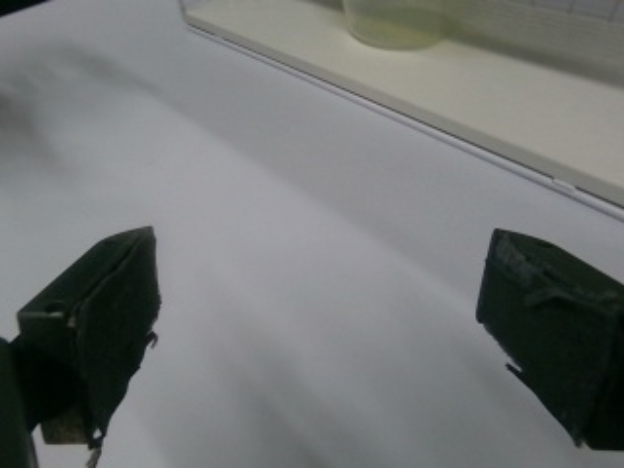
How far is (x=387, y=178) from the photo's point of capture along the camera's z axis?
231 millimetres

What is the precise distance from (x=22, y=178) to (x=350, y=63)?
0.737 ft

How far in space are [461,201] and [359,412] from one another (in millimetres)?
117

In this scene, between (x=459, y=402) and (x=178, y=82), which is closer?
(x=459, y=402)

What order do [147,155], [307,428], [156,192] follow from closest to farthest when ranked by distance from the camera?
[307,428], [156,192], [147,155]

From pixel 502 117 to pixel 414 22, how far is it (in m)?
0.09

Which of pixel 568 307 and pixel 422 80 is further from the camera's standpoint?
pixel 422 80

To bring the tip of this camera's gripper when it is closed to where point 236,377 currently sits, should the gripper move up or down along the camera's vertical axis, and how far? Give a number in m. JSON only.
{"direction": "down", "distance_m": 0.048}

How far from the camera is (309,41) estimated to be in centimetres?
31.3

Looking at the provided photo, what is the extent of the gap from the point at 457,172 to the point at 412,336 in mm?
102

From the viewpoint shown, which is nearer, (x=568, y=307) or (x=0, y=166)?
(x=568, y=307)

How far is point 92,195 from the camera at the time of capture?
23.5 cm

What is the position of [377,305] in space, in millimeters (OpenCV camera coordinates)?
(27, 30, 179)

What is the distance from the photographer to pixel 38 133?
0.928 feet

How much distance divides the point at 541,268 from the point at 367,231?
13.1 centimetres

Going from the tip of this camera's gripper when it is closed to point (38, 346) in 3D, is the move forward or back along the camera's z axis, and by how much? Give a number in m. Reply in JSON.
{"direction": "back", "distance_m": 0.061}

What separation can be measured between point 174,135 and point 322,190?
4.43 inches

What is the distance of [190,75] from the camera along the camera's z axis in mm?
324

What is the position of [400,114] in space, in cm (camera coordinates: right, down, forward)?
(5.3, -7.3, 26.2)

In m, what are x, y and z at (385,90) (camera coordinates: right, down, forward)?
(0.044, -0.087, 0.262)

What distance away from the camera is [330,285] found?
18.7cm

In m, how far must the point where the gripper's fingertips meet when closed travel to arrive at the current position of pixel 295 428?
0.07

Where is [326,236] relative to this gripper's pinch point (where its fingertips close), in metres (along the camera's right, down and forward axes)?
(0.007, -0.005, 0.093)

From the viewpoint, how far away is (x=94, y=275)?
2.44 inches

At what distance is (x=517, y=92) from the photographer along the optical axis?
250 millimetres

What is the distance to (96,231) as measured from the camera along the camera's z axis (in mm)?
216

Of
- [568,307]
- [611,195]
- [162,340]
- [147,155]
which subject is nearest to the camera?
[568,307]
